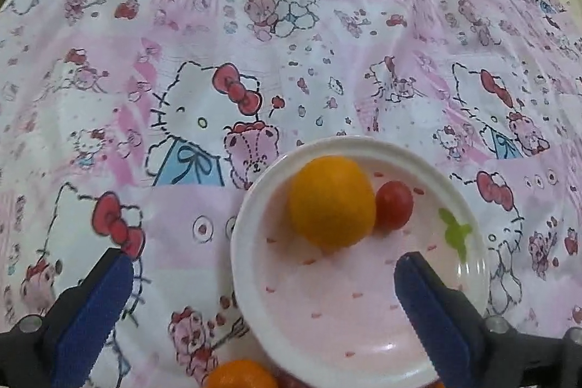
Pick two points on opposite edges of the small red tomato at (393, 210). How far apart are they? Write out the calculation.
Actual size: about 3.9 cm
Endpoints: (393, 231), (395, 180)
Size in the image = sqrt((395 - 393)^2 + (231 - 180)^2) = 51 px
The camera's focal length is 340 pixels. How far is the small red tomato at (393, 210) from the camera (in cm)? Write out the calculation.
Distance = focal length * actual size / size in the image = 340 * 3.9 / 51 = 26.0 cm
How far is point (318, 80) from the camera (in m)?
0.306
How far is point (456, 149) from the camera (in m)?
0.290
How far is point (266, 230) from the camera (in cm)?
23.4
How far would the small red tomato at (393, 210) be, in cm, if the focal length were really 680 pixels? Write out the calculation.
Distance = focal length * actual size / size in the image = 680 * 3.9 / 51 = 52.0 cm
